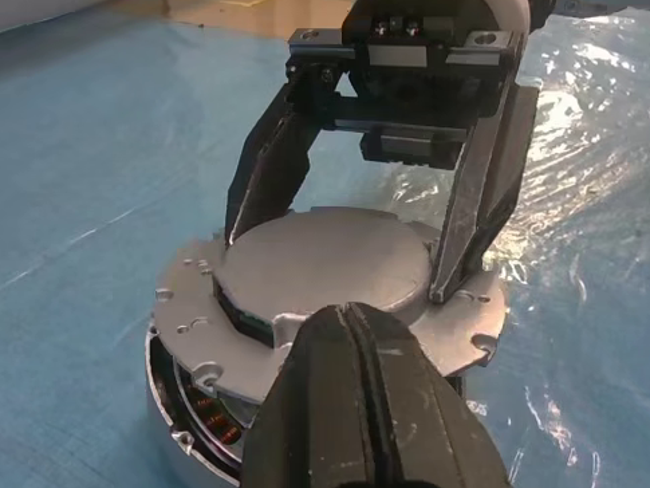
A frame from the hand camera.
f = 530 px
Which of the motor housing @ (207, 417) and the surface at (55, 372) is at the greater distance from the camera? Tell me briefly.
I'd go with the surface at (55, 372).
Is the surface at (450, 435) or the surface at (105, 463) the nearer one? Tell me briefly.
It looks like the surface at (450, 435) is nearer.
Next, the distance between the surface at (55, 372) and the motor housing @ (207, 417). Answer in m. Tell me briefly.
It's about 0.106 meters.
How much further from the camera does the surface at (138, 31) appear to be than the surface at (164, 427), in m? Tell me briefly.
It's 0.490 meters farther away.
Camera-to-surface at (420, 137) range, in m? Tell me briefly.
Around 0.188 meters.
